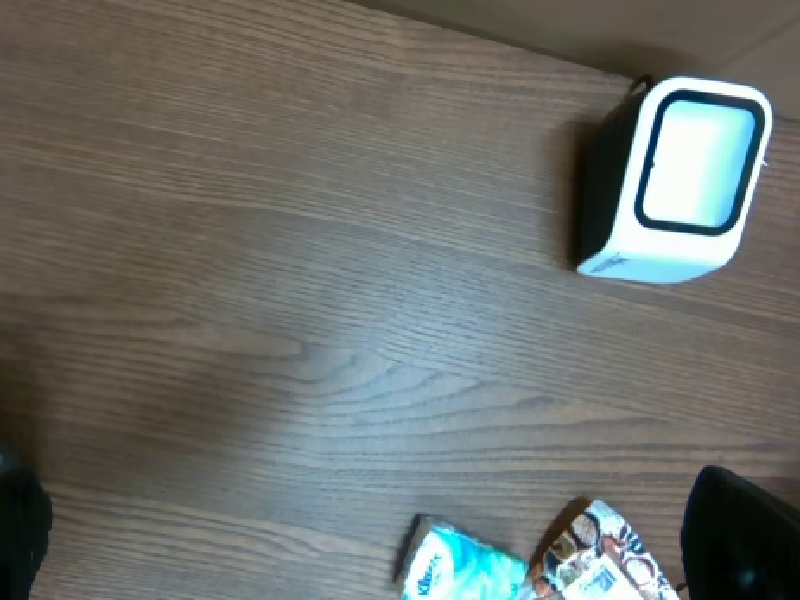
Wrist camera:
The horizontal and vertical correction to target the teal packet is 8.1cm to the right and 24.3cm down.
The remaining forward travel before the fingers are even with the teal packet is 17.4cm.
